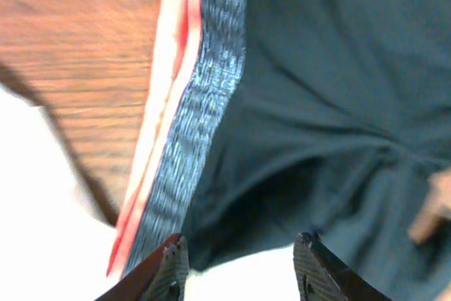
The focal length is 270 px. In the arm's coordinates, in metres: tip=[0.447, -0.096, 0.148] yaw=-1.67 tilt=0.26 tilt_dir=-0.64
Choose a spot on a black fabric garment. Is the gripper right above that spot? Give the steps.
Black fabric garment: pixel (368, 101)
Where the gripper would land: (216, 148)
Error right in the picture ≈ 0.141 m
Error up in the picture ≈ 0.042 m
Picture right, in the arm's axes = (cos(yaw), sin(yaw)) = (cos(-1.67), sin(-1.67)) = (-0.099, -0.995)
Picture up, in the arm's axes = (-sin(yaw), cos(yaw)) = (0.995, -0.099)
Move = error right × picture right + error up × picture up = 0.141 × (-0.099, -0.995) + 0.042 × (0.995, -0.099) = (0.028, -0.144) m
Goal = tip + move = (0.447, -0.096) + (0.028, -0.144) = (0.475, -0.240) m
Distance to move = √(0.028² + (-0.144)²) = 0.147 m
Lined up (within 0.02 m)? 0.147 ≥ 0.02, so no
